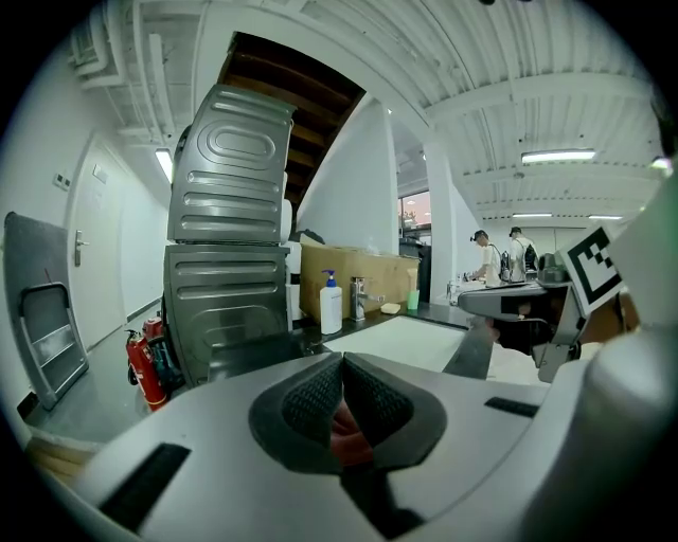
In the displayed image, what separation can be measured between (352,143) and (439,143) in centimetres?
112.9

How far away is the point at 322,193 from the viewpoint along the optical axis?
193.6cm

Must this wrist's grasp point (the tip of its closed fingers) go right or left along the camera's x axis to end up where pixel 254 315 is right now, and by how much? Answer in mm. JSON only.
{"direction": "left", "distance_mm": 386}

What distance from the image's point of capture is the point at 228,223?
550 mm

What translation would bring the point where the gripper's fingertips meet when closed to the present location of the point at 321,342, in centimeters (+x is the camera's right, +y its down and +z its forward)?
(-6.5, 15.4, 32.6)

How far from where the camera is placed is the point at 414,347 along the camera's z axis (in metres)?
0.41

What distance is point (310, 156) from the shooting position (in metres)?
1.72

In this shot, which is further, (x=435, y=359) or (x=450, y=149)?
(x=450, y=149)

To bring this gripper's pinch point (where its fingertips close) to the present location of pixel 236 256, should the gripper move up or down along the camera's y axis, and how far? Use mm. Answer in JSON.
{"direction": "up", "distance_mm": 109}

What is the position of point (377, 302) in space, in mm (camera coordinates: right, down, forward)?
(173, 153, 752)

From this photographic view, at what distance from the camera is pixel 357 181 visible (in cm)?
144.0

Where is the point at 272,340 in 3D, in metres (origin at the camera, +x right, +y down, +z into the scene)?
(-0.198, 0.202, 0.422)

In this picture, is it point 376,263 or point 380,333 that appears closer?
point 380,333

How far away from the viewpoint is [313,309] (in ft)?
2.97

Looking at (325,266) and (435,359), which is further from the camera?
(325,266)

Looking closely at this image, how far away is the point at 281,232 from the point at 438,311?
0.84 meters

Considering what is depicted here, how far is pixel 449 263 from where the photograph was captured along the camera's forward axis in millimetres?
1558

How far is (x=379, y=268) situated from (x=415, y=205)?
22.910ft

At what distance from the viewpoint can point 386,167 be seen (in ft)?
3.87

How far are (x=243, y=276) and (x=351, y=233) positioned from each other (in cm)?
111.9

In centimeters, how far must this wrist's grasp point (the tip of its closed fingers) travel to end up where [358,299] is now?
49.2

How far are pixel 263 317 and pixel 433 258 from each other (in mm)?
1783

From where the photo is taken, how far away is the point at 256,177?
0.60 m

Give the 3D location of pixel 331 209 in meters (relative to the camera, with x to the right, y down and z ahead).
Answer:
(-0.122, -0.712, 1.786)

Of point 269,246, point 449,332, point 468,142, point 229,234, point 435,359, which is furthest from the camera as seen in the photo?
point 468,142

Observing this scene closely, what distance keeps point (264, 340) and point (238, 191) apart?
58.9 cm

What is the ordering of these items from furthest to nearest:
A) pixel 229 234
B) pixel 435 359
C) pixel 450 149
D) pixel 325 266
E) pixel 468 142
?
pixel 450 149
pixel 468 142
pixel 325 266
pixel 229 234
pixel 435 359
